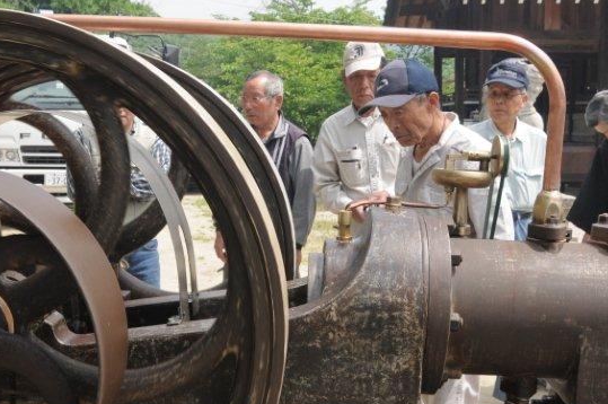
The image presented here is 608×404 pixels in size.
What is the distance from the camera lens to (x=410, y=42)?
6.48 ft

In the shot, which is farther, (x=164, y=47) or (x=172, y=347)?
(x=164, y=47)

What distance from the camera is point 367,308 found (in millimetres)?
1554

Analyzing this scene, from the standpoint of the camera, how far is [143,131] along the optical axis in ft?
33.1

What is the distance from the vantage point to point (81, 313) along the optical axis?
212 cm

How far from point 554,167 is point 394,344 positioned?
58 cm

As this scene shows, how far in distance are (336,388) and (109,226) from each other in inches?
20.9

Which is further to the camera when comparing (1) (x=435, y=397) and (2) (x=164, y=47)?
(2) (x=164, y=47)

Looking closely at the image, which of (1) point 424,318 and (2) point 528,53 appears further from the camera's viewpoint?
(2) point 528,53

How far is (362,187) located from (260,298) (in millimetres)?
2868

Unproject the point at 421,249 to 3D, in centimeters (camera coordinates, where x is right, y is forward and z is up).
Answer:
(20, 163, -8)

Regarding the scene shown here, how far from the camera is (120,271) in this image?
7.24 feet

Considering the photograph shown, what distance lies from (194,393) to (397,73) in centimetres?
191

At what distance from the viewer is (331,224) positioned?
35.9ft

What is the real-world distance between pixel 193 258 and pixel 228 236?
0.48 meters

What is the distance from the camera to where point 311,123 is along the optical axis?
19131mm

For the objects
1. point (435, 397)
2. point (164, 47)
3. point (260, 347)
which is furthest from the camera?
point (164, 47)

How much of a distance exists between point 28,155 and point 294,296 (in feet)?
27.9

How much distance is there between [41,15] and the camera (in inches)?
56.2

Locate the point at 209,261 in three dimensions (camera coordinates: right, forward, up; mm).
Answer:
(-917, 8780, -572)

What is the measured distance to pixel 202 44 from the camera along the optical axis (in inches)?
1567

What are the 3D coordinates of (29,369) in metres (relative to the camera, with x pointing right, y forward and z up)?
(-0.46, 1.50, -0.28)

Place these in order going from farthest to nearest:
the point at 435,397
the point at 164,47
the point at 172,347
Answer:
the point at 164,47
the point at 435,397
the point at 172,347
